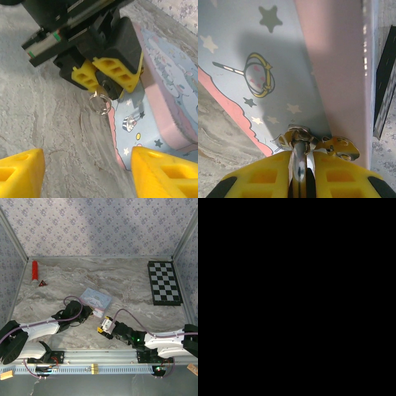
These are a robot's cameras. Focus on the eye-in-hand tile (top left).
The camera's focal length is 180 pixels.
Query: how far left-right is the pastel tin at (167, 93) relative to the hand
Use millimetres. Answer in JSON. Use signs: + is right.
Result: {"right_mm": 71}
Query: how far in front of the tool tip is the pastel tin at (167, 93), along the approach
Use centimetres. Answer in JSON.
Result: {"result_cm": 7.1}
